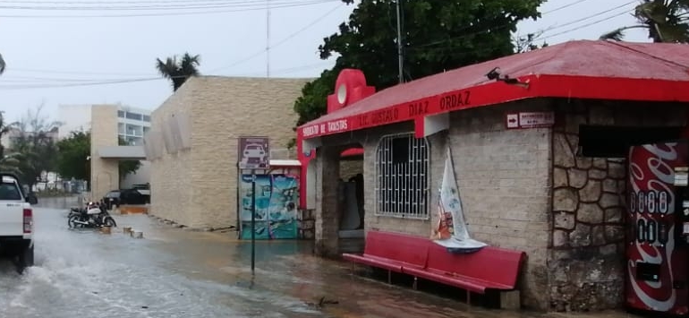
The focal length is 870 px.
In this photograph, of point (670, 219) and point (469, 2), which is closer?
point (670, 219)

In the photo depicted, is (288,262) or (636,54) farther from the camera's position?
(288,262)

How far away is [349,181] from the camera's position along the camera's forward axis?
25.2 metres

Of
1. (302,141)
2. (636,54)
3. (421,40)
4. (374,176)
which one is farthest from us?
(421,40)

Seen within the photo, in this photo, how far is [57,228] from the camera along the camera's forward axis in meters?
30.3

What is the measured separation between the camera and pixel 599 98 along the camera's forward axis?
11260 millimetres

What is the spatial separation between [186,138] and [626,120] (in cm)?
2151

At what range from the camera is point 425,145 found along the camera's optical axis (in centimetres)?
1547

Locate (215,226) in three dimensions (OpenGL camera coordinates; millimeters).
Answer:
(-4571, -2370, -30533)

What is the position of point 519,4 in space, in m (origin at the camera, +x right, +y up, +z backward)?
(5.23, 4.66, -27.97)

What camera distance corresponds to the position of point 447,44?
1073 inches

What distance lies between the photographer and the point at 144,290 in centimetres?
1371

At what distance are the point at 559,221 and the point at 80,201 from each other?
33353 millimetres

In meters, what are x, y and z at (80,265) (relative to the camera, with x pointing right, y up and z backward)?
(-5.38, -2.17, -17.28)

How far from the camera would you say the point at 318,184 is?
2066 centimetres

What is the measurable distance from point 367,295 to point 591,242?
11.5ft

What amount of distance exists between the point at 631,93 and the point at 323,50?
60.7ft

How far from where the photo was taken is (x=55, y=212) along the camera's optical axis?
46241 mm

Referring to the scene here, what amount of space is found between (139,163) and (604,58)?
212ft

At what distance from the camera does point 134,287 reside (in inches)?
552

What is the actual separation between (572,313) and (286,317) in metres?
3.63

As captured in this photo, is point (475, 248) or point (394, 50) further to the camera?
point (394, 50)

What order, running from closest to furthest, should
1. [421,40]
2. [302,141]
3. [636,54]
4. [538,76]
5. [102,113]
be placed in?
[538,76]
[636,54]
[302,141]
[421,40]
[102,113]
